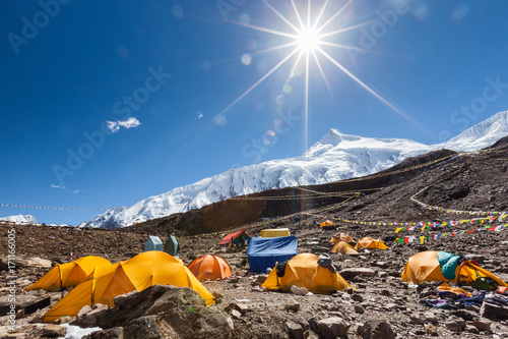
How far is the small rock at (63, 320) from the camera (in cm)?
541.4
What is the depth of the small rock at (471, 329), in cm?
527.0
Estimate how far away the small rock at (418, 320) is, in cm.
569.1
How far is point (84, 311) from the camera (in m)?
4.99
